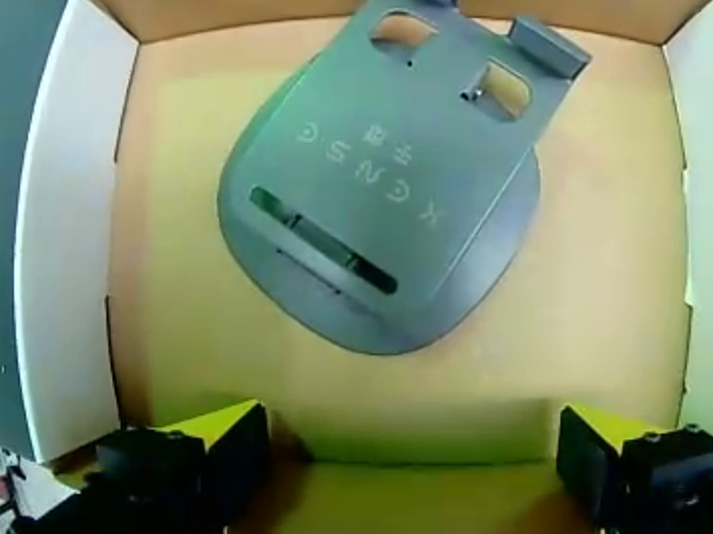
Is the grey phone stand at [382, 199] nearer than 6.7 cm to the camera or not?
no
Compute the depth of the spot at pixel [483, 43] in camera coordinates. In cm, please.
9 cm
How far off is the spot at pixel [89, 436] from whoever took this picture? In cm, please.
11 cm
Please report the distance between the lens and the spot at pixel [238, 255]. In cm, please.
11 cm
How much distance separates the camera from the spot at pixel [521, 233]? In cm, please.
10 cm
